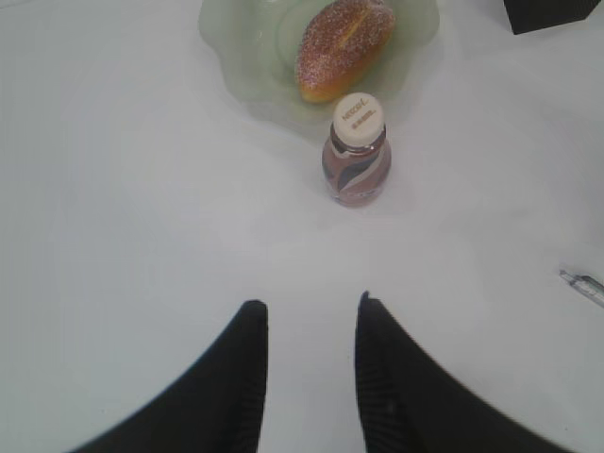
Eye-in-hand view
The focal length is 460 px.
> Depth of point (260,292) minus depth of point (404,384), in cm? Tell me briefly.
36.0 centimetres farther.
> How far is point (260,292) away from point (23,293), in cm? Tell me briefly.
About 23.9 centimetres.
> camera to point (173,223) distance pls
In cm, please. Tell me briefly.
46.1 centimetres or so.
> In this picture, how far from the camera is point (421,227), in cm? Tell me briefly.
Roughly 43.4 centimetres.
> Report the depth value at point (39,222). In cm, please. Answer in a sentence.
It's about 47.6 centimetres away.
